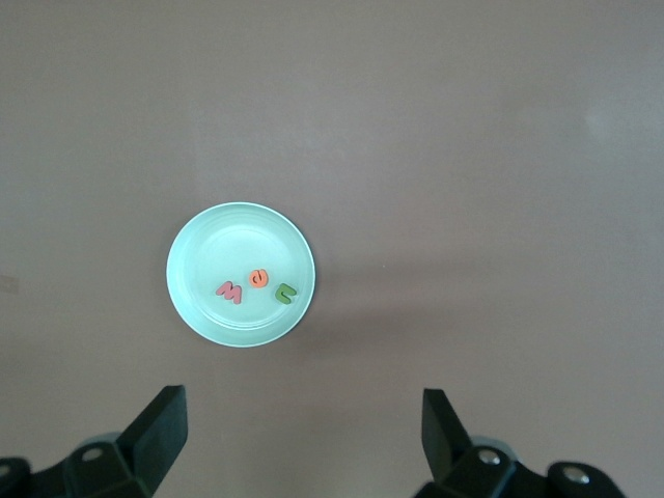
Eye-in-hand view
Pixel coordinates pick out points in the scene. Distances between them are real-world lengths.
The direct distance between pixel [204, 112] and pixel [615, 353] works out to 68.6 cm.
In camera coordinates, pixel [402, 455] has a depth of 60.2 cm.
The distance from the camera to pixel [33, 338] is 56.6 cm.
Comparing pixel [204, 112] and pixel [158, 407], the smaller distance from the camera belongs to pixel [158, 407].
The depth of pixel [633, 67] is 54.5 cm.
As the crow flies, pixel [32, 165] to pixel [33, 338] is 24.3 cm.
distance from pixel [402, 455] to pixel [633, 67] is roughly 64.2 cm
